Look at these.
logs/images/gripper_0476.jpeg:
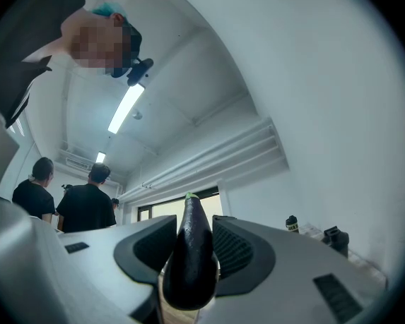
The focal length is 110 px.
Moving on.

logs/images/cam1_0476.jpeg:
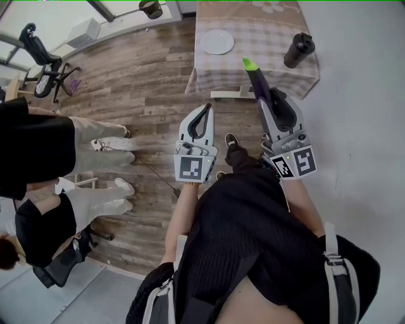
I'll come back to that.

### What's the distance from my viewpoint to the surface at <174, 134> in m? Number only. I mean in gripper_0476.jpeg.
2.68

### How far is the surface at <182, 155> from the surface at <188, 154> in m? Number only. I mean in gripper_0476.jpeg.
0.21

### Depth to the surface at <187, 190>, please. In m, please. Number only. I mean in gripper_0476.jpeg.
2.05

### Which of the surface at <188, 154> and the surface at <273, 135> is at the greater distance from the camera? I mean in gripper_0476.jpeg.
surface at <188, 154>

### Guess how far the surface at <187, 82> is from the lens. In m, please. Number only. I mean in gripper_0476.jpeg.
1.69

